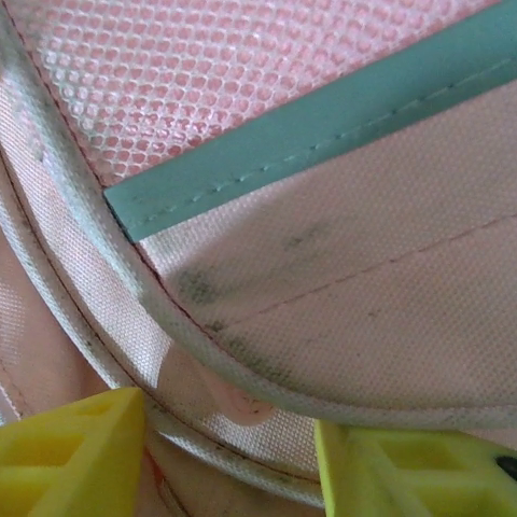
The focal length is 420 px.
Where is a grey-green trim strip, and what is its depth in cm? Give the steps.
Pixel: (514, 38)
Edge pixels: (330, 83), (358, 146)
Size in the image = √((358 − 330)² + (146 − 83)²) = 69 px
Physical size ≈ 1.1 cm
Depth = focal length × physical size / size in the image = 420 × 1.1 / 69 = 6.7 cm
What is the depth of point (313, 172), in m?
0.073
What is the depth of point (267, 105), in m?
0.071
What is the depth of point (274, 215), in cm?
7.7
